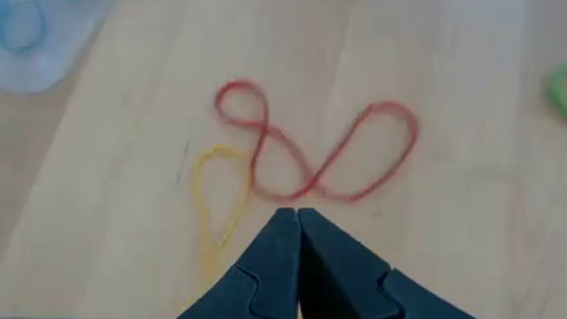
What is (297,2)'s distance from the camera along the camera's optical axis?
266mm

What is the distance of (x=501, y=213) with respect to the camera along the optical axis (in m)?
0.227

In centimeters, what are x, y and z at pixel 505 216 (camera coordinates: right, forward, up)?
(10.4, 22.7, -2.7)

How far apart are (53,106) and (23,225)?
0.067 m

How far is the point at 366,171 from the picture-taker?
9.18 inches

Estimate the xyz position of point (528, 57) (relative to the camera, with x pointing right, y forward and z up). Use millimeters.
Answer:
(129, 255, 55)

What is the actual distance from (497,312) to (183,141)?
6.60 inches

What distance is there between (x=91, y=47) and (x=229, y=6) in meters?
0.084

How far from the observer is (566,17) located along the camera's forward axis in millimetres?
263

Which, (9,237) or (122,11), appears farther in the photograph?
(122,11)

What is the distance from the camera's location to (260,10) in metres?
0.264

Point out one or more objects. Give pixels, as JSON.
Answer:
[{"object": "red band", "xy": [313, 182]}]

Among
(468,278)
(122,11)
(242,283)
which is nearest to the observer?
(242,283)

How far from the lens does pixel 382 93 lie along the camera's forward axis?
9.73 inches

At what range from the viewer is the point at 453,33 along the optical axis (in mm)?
260

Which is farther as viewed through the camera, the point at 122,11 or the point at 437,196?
the point at 122,11

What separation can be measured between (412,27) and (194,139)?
13.6cm

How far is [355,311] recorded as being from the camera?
0.064 m
